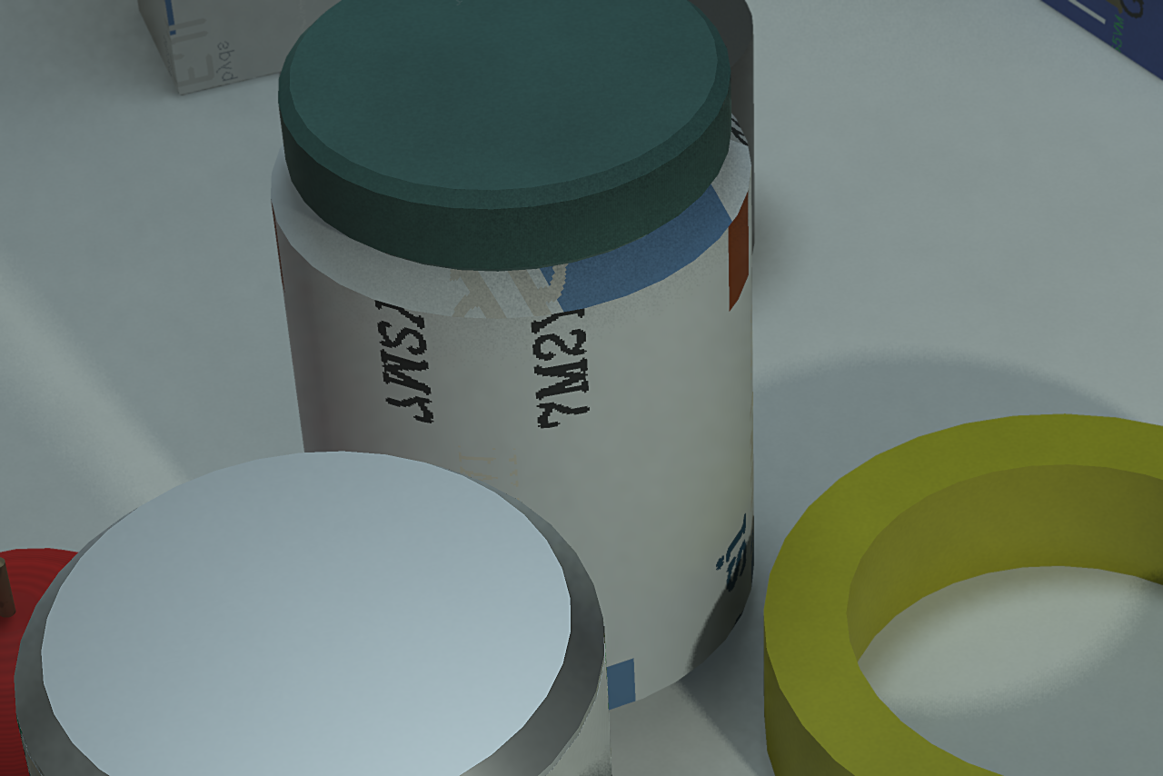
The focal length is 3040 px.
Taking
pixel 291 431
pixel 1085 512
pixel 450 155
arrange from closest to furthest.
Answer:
pixel 450 155 → pixel 1085 512 → pixel 291 431

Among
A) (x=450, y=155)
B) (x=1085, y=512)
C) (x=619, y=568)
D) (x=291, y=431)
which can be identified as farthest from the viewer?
(x=291, y=431)

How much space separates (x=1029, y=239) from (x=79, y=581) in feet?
0.922

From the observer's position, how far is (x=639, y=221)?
0.453m

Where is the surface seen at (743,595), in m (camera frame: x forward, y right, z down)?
(0.524, 0.028, 0.036)

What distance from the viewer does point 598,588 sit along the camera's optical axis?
0.491 meters

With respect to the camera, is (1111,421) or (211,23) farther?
(211,23)

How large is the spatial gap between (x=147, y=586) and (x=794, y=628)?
5.68 inches

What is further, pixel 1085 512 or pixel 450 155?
pixel 1085 512

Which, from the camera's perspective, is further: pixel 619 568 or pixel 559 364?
pixel 619 568

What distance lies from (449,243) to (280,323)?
0.523ft

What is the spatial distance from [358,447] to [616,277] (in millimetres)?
55

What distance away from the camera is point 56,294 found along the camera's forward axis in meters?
0.613

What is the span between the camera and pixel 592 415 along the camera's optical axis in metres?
0.468

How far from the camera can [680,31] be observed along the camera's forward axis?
47.4cm

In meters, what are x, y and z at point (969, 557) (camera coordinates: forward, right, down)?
(0.535, 0.068, 0.030)

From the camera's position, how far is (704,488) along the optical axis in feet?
1.617

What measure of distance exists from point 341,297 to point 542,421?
0.036 meters

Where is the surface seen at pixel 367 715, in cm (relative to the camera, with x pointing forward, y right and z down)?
(36.5, -2.6, 3.9)

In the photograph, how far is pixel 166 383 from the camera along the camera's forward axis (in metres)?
0.590

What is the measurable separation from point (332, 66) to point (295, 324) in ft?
0.139

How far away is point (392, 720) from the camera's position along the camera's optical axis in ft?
1.196

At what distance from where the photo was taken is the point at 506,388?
462 mm
